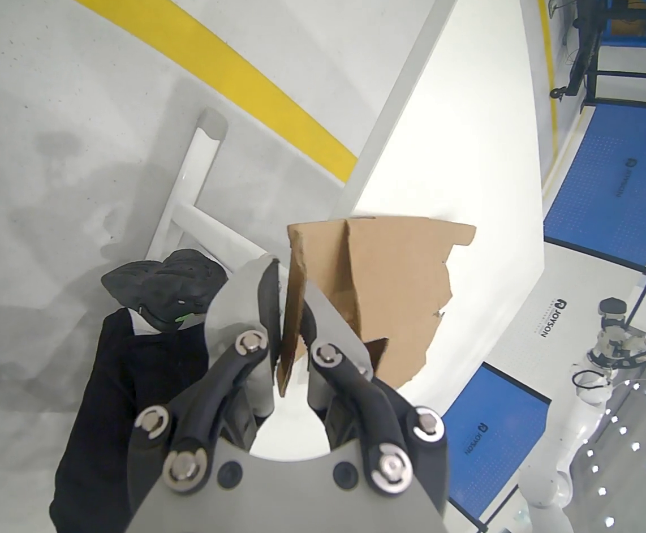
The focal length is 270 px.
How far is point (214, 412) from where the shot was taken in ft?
0.211

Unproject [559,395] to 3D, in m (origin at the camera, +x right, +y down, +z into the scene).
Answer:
(0.635, 0.342, 0.730)

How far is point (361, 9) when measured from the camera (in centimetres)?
80.9

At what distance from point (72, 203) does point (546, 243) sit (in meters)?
3.761

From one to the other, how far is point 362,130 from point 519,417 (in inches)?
120.96

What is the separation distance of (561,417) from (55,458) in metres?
1.397

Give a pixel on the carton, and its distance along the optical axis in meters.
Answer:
[399, 286], 0.206 meters

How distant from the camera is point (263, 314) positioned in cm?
10.2

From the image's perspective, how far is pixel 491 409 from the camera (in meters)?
2.768

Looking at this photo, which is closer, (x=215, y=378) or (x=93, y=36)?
(x=215, y=378)

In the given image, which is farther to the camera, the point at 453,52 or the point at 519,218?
the point at 519,218

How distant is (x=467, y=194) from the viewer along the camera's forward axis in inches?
10.73

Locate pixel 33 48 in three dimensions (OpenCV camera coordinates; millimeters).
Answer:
(-490, -381, 380)

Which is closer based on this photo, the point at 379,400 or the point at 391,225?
the point at 379,400

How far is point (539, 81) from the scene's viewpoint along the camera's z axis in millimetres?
1923

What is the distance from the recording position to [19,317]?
477 mm

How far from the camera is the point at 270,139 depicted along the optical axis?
0.759m

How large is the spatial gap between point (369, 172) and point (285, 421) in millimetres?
192
